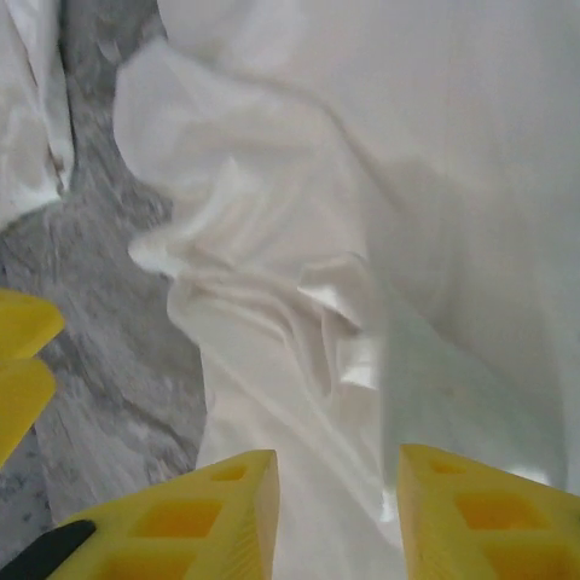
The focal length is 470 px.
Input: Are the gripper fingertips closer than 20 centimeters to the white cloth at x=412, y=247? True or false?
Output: True.
